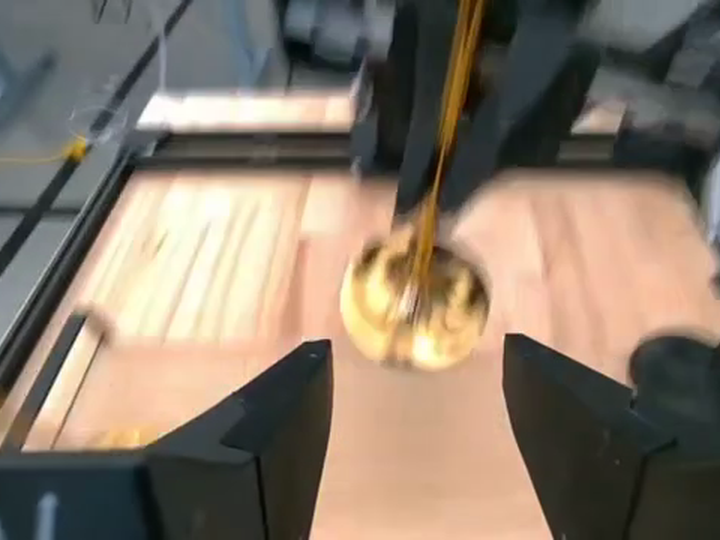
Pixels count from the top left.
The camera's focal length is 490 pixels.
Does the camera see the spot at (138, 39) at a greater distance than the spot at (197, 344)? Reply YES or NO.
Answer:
YES
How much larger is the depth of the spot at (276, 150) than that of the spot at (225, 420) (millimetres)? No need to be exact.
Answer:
590 mm
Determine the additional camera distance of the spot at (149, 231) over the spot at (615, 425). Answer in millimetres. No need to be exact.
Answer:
524 mm
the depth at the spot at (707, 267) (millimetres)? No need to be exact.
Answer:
502 mm
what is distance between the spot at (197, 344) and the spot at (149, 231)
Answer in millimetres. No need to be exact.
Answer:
184 mm
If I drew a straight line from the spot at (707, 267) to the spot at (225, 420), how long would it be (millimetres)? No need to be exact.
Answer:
584 mm
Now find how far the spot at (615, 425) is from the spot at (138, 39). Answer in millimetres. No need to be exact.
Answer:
3330 mm
